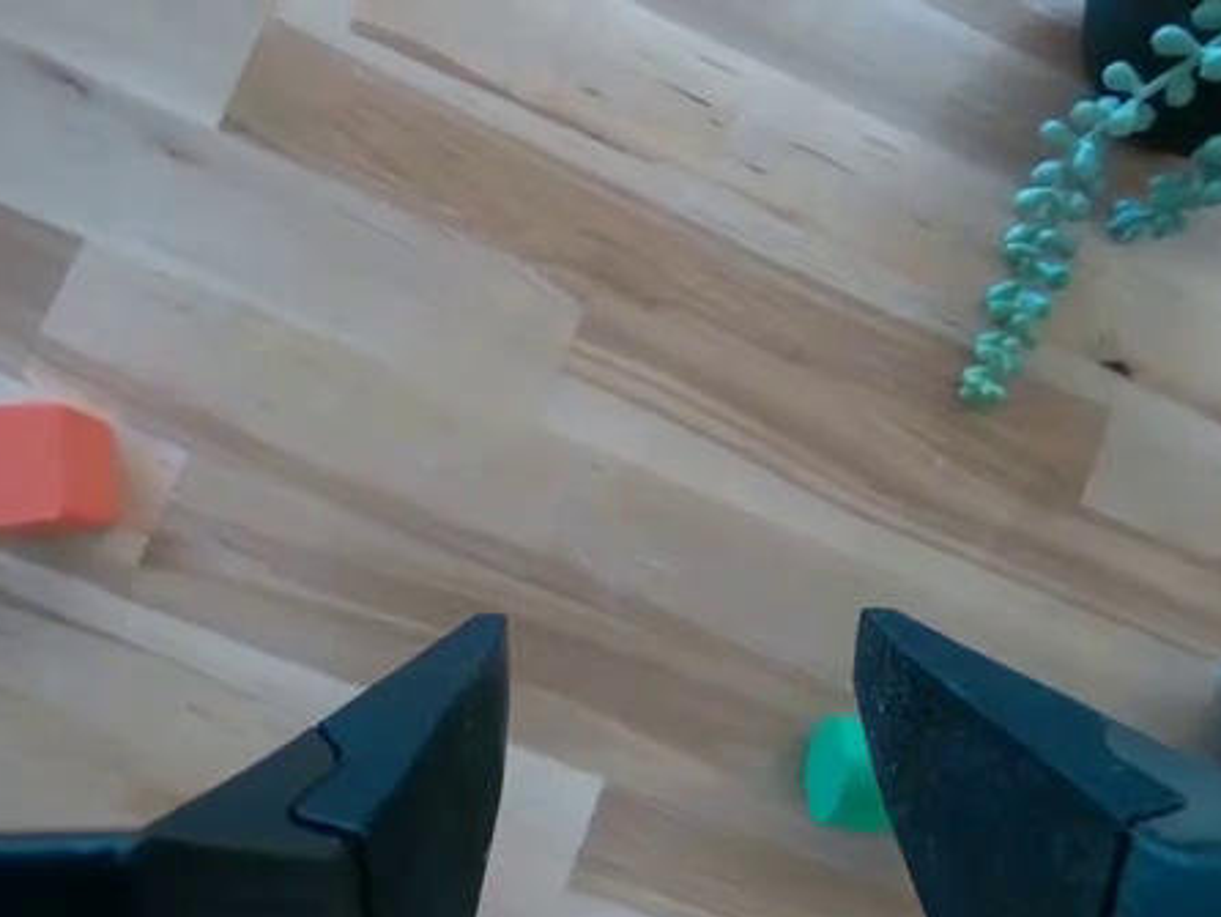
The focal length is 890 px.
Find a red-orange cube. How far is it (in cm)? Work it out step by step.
Location: (23, 455)
Endpoints: (24, 403), (24, 532)
Span in pixels = 532 - 403 = 129 px
True span ≈ 3.1 cm
Depth = focal length × true span / span in pixels = 890 × 3.1 / 129 = 21.4 cm
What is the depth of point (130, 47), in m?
0.254
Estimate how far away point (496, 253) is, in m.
0.265
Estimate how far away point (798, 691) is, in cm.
26.9
